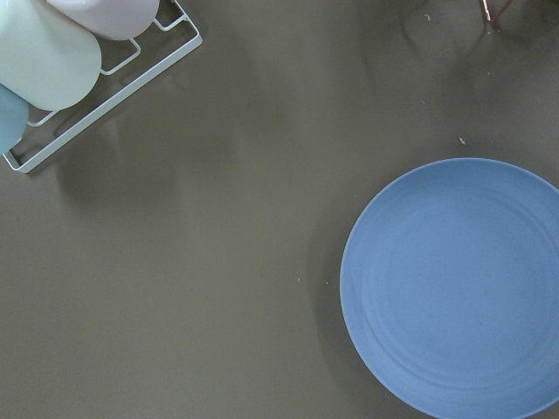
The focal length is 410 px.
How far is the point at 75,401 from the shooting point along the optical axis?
0.38 metres

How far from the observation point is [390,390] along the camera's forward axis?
351 mm

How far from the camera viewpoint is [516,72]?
1.269 feet

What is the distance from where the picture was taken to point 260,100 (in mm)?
401

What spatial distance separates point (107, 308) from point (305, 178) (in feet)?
0.75

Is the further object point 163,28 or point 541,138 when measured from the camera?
point 163,28

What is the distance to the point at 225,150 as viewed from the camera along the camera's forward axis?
39.8 cm

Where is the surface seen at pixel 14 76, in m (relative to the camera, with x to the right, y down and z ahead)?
(-0.188, -0.096, 0.285)

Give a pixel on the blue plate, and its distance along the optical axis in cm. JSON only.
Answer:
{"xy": [454, 289], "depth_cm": 36.7}

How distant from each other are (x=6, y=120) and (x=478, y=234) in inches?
16.01

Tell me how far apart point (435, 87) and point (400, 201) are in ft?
0.39

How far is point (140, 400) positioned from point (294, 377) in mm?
147

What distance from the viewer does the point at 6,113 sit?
0.31m

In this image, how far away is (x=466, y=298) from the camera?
0.36m

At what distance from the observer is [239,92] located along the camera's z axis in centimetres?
40.3

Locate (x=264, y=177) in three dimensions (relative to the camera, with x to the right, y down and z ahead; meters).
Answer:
(-0.015, -0.033, 0.393)

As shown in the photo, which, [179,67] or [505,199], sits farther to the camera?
[179,67]
